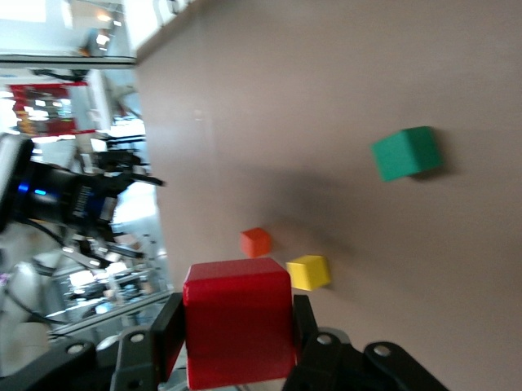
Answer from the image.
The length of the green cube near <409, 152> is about 0.069 m.
